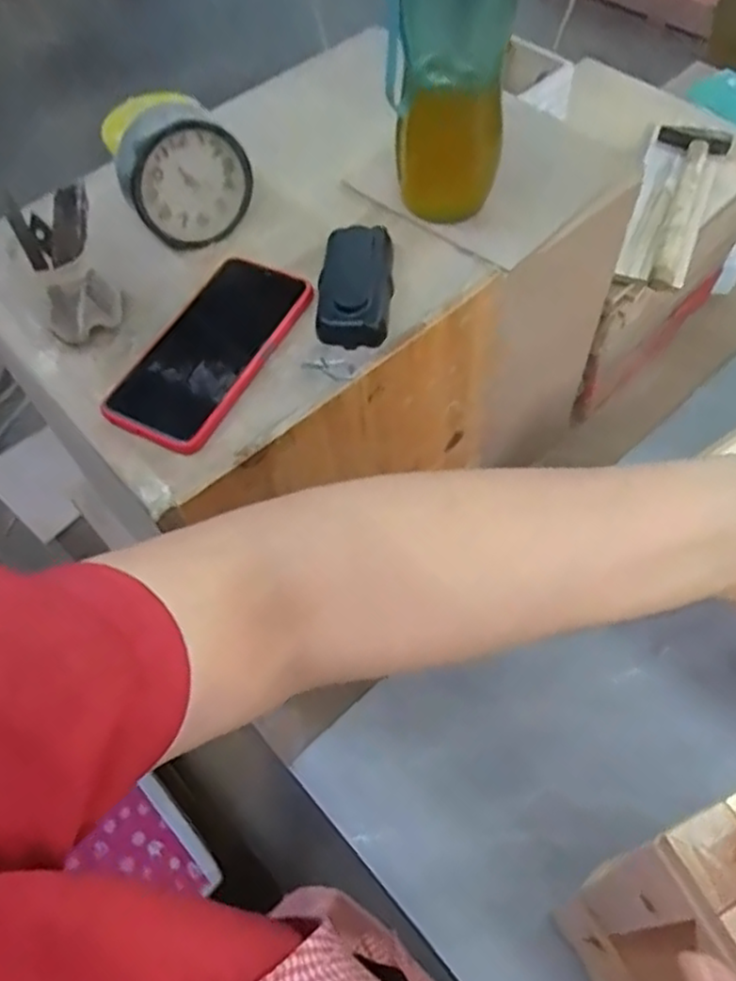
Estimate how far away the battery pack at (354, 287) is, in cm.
51.5
